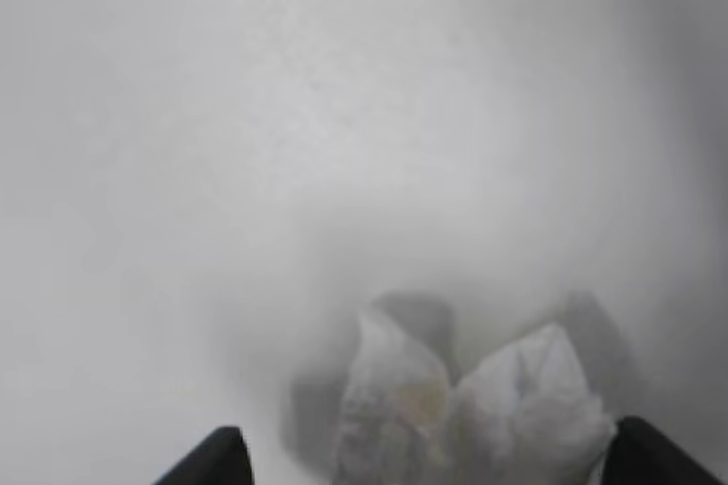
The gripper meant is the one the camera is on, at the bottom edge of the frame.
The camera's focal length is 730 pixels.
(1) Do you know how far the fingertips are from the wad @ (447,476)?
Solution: 3mm
